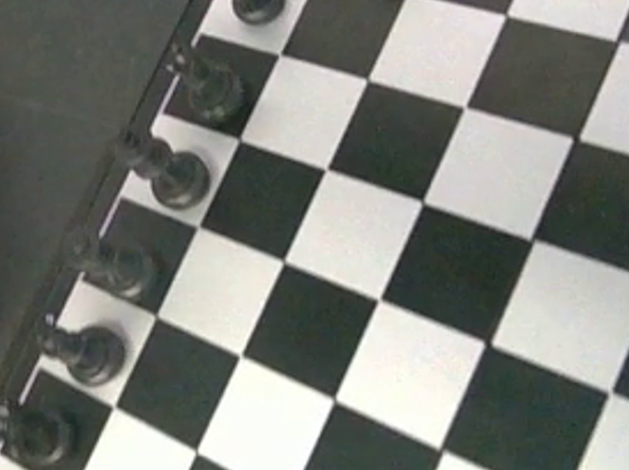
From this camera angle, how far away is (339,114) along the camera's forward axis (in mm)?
287

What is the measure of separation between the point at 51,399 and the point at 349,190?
0.116 m

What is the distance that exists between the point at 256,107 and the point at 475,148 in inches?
2.78

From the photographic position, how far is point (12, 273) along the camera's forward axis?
1.050 ft

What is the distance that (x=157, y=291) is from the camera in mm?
286

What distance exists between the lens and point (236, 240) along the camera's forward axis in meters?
0.284

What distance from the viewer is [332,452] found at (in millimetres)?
258

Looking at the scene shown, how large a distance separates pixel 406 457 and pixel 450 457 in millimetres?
12

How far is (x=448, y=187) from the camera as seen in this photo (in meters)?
0.272

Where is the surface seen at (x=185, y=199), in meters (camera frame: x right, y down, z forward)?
(-0.041, -0.011, 0.286)

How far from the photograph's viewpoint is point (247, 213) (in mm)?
285

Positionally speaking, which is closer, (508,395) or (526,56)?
(508,395)

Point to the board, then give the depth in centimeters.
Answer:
(517, 286), 25.9 centimeters

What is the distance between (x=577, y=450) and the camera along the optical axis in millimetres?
243

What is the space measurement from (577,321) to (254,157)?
10.7 centimetres

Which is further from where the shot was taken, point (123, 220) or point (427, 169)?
point (123, 220)

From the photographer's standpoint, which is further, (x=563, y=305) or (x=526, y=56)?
(x=526, y=56)

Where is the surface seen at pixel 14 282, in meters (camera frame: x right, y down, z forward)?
(-0.109, 0.017, 0.319)
